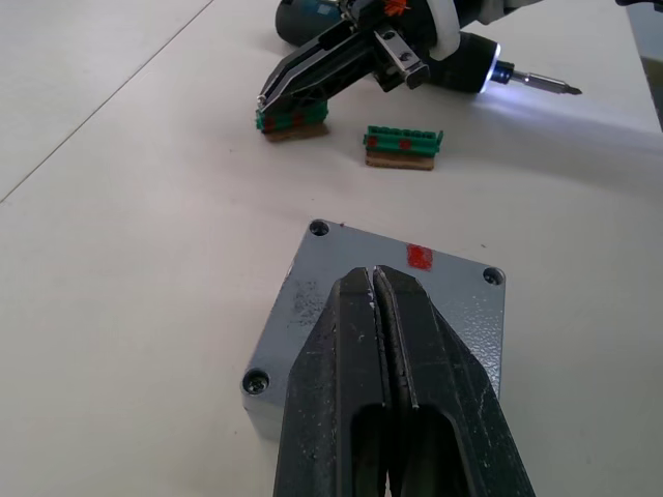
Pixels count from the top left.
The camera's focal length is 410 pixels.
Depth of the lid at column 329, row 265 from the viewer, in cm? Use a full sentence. The lid at column 329, row 265 appears at a camera distance of 14.0 centimeters.
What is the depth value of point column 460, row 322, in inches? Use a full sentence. The camera is separated from point column 460, row 322 by 5.2 inches.
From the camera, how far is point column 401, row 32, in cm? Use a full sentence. The distance between the lens and point column 401, row 32 is 20.8 centimeters.
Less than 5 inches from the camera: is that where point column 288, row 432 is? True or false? true
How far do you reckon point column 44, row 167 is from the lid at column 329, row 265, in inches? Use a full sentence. A straight line from point column 44, row 167 to the lid at column 329, row 265 would be 7.5 inches long.
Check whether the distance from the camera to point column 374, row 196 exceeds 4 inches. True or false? true
